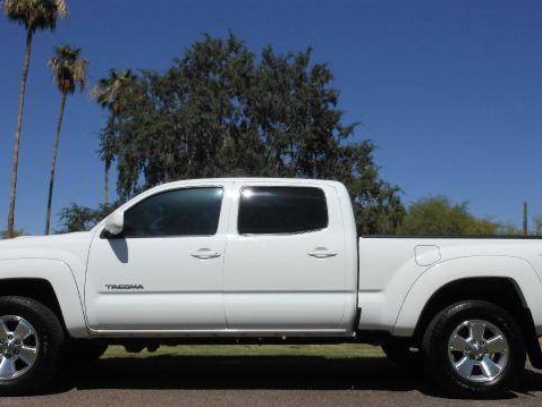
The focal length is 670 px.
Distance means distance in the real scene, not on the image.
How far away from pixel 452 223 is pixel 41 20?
40.2 metres

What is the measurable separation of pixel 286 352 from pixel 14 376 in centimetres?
443

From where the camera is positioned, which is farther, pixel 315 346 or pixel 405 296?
pixel 315 346

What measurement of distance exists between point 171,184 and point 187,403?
6.83 ft

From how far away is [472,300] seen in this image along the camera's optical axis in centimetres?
611

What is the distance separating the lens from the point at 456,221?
5998 cm

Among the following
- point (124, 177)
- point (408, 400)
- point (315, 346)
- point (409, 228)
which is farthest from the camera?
point (409, 228)

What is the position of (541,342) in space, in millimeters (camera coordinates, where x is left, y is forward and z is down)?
(-5105, 12651, 2632)

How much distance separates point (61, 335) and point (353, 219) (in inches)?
113

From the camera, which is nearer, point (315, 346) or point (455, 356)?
point (455, 356)

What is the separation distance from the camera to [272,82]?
3120 cm

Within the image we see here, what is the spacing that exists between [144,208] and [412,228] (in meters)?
53.7

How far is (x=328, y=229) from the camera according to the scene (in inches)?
245

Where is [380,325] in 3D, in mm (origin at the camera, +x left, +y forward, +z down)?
(-993, 6086, 1112)

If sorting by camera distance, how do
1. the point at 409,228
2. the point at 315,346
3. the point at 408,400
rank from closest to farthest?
the point at 408,400 → the point at 315,346 → the point at 409,228

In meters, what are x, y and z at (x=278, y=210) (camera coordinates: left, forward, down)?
(-0.07, 6.34, 0.06)

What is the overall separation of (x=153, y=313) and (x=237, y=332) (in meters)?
0.77

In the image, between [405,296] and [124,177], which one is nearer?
[405,296]

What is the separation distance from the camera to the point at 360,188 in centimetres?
2996

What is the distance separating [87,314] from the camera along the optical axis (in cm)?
608

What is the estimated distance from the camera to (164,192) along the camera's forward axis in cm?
647

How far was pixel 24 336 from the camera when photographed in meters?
6.11

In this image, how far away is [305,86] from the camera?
31.4 m
